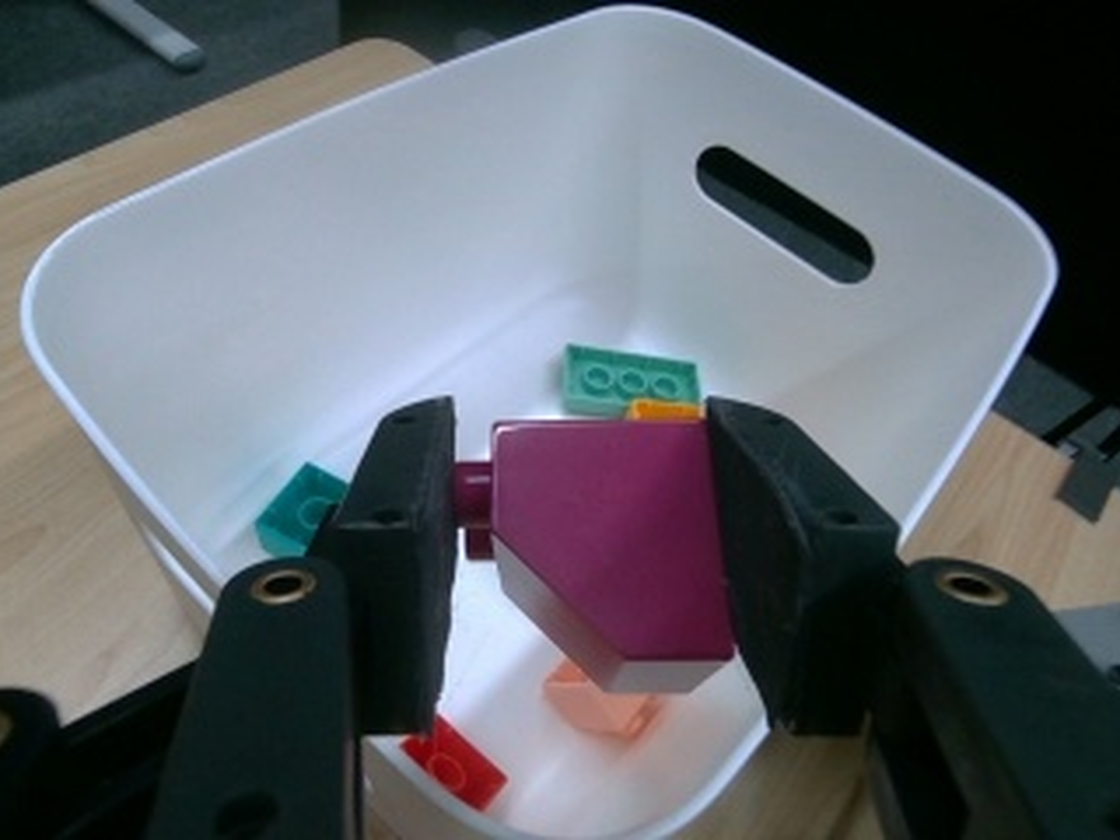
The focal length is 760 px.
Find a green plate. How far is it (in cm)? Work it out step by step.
Location: (635, 379)
Opposite edges: (561, 379), (698, 379)
Size in the image = 698 - 561 = 137 px
True size: about 6.6 cm
Distance from the camera = focal length * true size / size in the image = 760 * 6.6 / 137 = 36.6 cm
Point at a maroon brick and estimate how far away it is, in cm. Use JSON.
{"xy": [610, 533], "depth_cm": 9.4}
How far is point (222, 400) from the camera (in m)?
0.245
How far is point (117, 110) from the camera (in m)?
1.428
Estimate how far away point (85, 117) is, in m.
1.404
